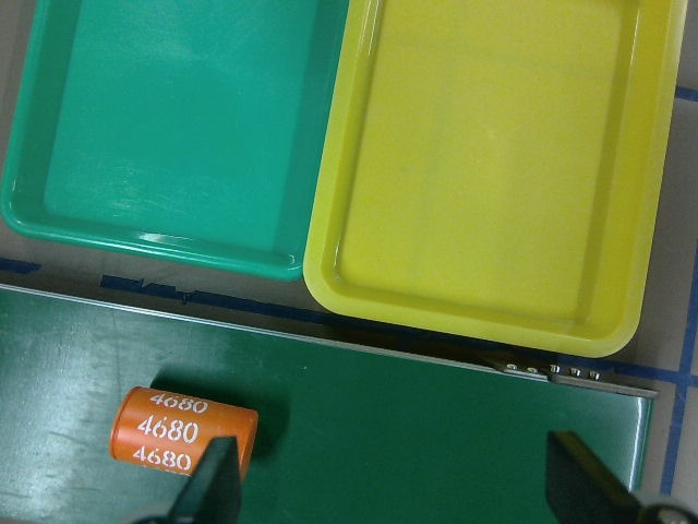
is point x=549, y=299 closer than 0.2 m to the camera
(Y/N)
N
Could you estimate how far point x=255, y=198 is from the camera?
0.410 m
Find the depth of point x=437, y=362.
0.343 m
How far is point x=343, y=461 from where the picture was taken?
0.340 m
